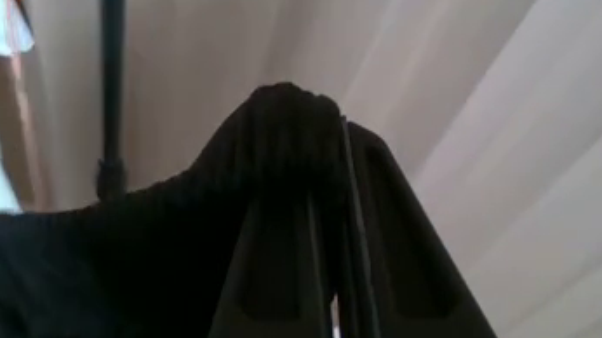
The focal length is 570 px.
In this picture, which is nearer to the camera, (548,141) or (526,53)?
(526,53)

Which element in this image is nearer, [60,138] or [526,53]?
[526,53]

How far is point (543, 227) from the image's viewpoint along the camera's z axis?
948mm

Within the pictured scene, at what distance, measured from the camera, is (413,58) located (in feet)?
2.417

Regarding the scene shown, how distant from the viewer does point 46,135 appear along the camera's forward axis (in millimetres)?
970

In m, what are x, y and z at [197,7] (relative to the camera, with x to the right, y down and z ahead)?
(-0.131, -0.205, 0.716)

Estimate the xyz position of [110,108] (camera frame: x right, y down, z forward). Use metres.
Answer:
(-0.169, -0.053, 0.499)

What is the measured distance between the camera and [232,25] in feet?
2.459

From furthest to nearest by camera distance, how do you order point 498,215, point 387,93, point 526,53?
point 498,215 > point 387,93 > point 526,53

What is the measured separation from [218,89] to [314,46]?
0.560 feet

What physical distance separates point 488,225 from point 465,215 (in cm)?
4.6

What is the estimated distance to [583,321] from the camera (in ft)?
3.829

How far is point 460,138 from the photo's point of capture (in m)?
0.819

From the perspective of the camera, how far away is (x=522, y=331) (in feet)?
4.099

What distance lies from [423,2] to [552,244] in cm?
53.1

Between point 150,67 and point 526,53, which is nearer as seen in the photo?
point 526,53

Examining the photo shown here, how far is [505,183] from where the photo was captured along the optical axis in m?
0.878

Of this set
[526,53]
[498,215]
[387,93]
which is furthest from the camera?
[498,215]

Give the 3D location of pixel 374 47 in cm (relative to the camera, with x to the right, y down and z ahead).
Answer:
(9.6, -15.6, 73.4)

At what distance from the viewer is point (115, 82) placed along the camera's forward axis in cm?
47.4

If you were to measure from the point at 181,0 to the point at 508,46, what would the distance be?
0.407 meters

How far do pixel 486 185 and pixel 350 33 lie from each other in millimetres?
342

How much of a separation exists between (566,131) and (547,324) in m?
0.601
